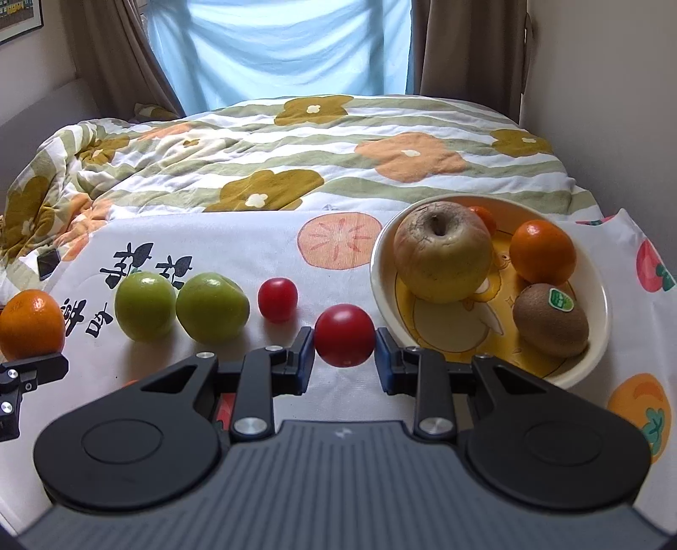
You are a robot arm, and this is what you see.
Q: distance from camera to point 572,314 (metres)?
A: ~0.170 metres
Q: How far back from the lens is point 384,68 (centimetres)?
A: ~133.5 centimetres
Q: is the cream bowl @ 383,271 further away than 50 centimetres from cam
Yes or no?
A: no
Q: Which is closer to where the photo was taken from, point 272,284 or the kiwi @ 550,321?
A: the kiwi @ 550,321
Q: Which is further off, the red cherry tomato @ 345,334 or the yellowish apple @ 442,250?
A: the yellowish apple
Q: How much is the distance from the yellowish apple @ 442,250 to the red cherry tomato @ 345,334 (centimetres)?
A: ~9.8 centimetres
